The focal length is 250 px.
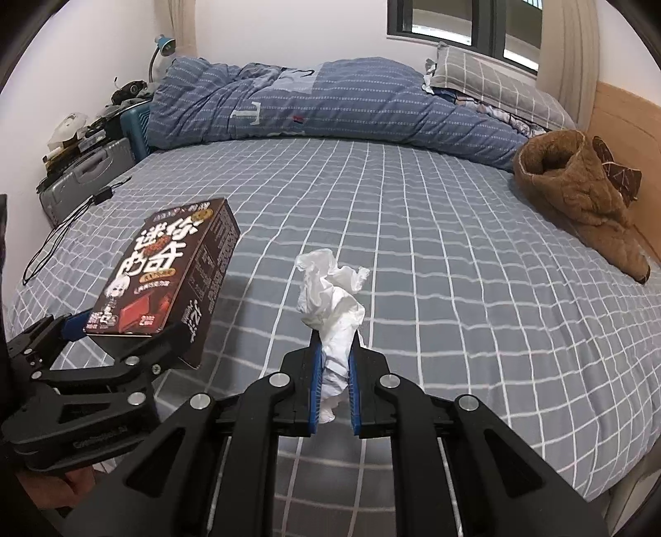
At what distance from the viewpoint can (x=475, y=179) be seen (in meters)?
0.589

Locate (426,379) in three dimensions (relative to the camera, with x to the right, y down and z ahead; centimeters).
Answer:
(8.2, 9.9, 20.5)

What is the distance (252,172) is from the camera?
567 millimetres

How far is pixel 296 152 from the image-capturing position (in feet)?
2.247

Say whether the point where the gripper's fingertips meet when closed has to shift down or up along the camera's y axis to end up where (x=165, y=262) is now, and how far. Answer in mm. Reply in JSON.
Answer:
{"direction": "up", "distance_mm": 42}

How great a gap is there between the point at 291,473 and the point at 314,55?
127.6 cm

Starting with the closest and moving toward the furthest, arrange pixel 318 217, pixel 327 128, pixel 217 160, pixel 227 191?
pixel 318 217, pixel 227 191, pixel 217 160, pixel 327 128

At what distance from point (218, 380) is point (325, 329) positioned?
0.527ft

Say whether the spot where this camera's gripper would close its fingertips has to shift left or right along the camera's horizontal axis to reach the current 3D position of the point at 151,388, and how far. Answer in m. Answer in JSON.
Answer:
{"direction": "left", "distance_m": 0.075}

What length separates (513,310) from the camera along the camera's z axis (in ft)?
0.864

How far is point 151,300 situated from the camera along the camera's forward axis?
0.123 m

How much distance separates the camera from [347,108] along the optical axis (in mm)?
675

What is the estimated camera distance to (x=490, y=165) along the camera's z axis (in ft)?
2.292

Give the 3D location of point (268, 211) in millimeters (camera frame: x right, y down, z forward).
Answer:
(-116, -99, 417)

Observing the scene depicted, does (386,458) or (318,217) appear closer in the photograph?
(386,458)

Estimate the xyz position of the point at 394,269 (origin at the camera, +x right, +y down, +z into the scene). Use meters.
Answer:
(0.073, 0.000, 0.312)

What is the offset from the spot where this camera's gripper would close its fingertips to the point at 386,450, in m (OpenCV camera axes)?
(0.037, 0.101, 0.028)

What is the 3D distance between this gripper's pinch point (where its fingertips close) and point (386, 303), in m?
0.155

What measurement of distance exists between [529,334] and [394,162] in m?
0.550

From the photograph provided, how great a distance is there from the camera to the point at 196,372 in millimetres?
206

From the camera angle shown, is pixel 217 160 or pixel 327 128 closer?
pixel 217 160

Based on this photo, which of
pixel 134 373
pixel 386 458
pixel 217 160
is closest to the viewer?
pixel 134 373

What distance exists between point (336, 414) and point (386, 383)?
0.450 feet

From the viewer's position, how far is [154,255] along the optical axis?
156 millimetres

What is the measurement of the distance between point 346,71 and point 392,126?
0.859 ft

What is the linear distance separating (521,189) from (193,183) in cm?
85.5

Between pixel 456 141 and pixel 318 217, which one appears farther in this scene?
pixel 456 141
